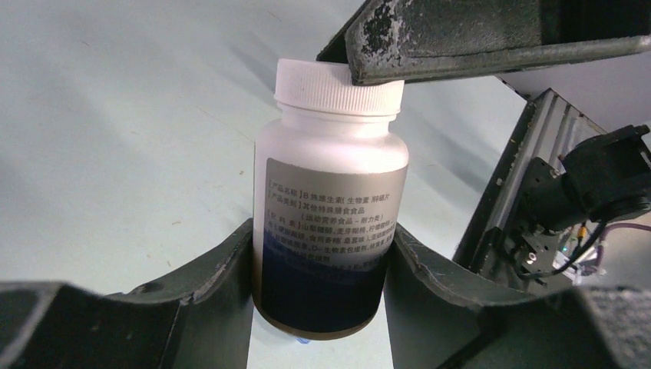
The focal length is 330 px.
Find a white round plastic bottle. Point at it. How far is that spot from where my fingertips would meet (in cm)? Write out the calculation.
Where the fingertips would meet: at (324, 227), depth ~ 14.9 cm
White round plastic bottle: at (331, 157), depth ~ 9.0 cm
Ahead = object depth - fingertip depth = 9.0 - 14.9 = -5.9 cm
Right of the fingertips ~ 0.3 cm
Down from the fingertips ~ -2.7 cm
Total distance = sqrt(ahead**2 + right**2 + down**2) = sqrt((-5.9)**2 + 0.3**2 + (-2.7)**2) = 6.5 cm
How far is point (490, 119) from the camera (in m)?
0.53
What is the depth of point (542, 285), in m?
0.40
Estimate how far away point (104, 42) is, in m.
0.36
